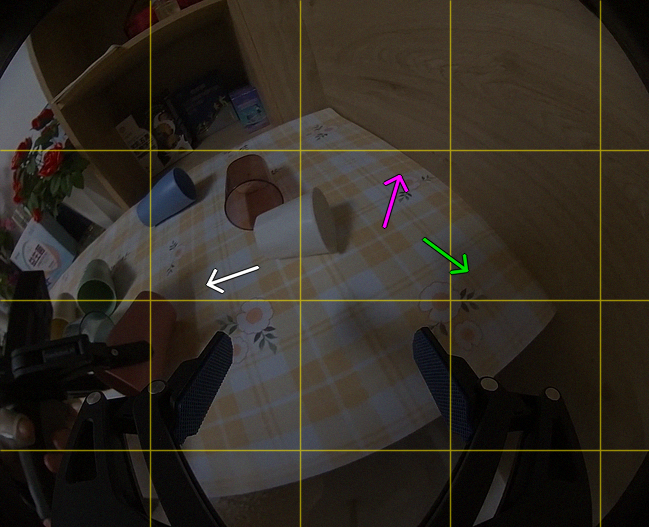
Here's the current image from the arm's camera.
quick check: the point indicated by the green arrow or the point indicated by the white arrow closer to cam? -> The point indicated by the green arrow, by the look of it.
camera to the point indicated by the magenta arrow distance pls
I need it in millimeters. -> It's roughly 301 millimetres from the lens.
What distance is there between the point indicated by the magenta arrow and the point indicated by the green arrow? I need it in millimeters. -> Close to 158 millimetres.
